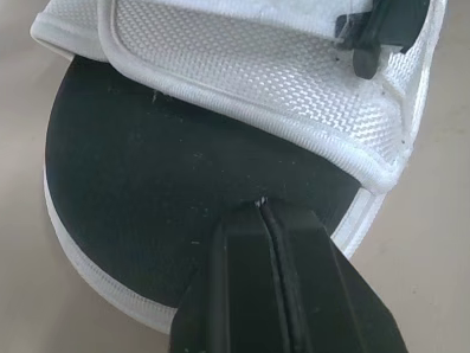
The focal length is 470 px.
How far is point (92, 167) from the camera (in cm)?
10.5
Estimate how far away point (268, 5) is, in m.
0.076
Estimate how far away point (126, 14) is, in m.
0.098
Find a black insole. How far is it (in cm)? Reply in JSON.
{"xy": [146, 168], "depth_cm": 10.1}
